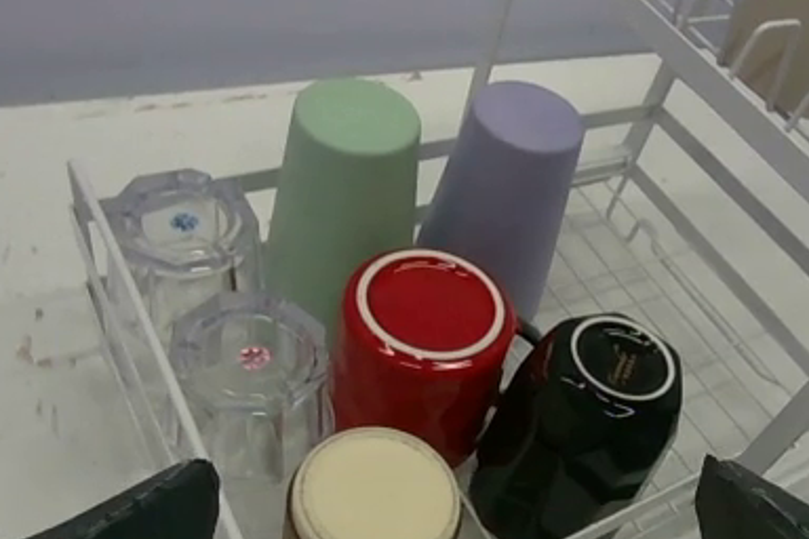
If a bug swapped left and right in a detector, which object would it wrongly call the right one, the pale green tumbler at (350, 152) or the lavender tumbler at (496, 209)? The pale green tumbler.
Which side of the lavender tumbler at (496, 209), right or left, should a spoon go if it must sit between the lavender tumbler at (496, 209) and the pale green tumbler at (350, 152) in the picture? Left.
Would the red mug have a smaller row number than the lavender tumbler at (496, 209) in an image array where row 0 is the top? No.
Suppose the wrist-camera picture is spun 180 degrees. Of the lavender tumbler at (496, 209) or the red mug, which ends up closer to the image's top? The red mug.
